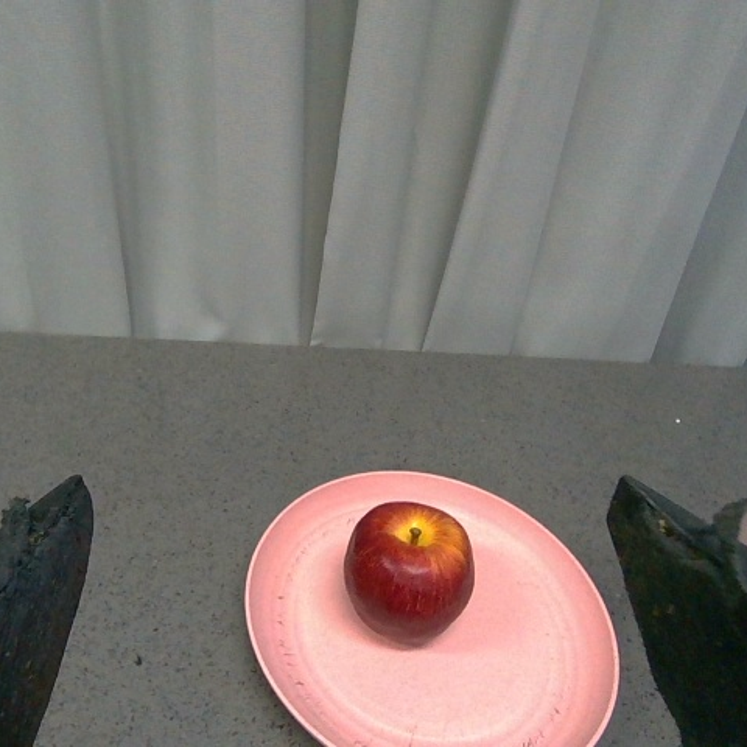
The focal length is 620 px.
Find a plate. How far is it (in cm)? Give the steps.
Pixel: (525, 668)
Edges: (246, 609), (606, 609)
Size in the image = 606 − 246 = 360 px
Actual size ≈ 22.6 cm
Depth = focal length × actual size / size in the image = 620 × 22.6 / 360 = 38.9 cm
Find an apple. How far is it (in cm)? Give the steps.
Pixel: (406, 561)
Edges: (389, 636), (428, 507)
Size in the image = √((428 − 389)² + (636 − 507)²) = 135 px
Actual size ≈ 8.1 cm
Depth = focal length × actual size / size in the image = 620 × 8.1 / 135 = 37.2 cm
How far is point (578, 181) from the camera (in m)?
0.61
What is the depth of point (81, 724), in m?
0.34
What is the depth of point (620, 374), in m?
0.70
